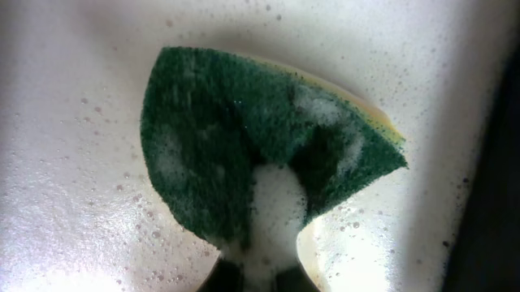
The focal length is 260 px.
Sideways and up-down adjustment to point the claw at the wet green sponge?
Shift 5 mm to the left and 45 mm up.
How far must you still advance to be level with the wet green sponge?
Still 9 mm.
